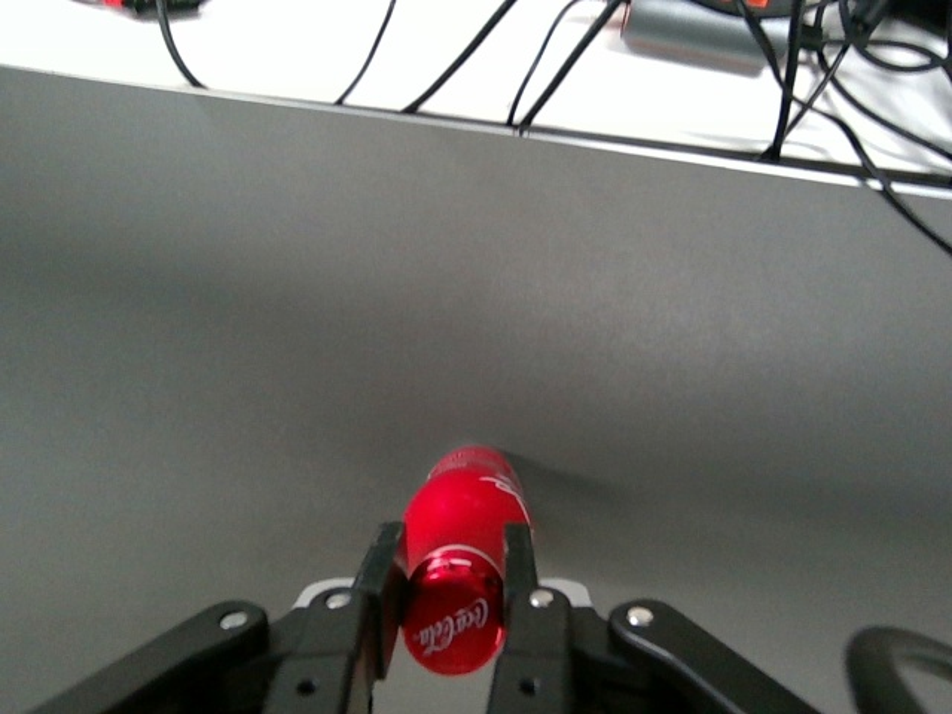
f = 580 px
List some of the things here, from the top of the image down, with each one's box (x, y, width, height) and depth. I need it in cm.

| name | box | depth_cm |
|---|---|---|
| black cable | [735, 0, 217, 257] | 33.6 |
| black cable | [765, 0, 40, 161] | 28.1 |

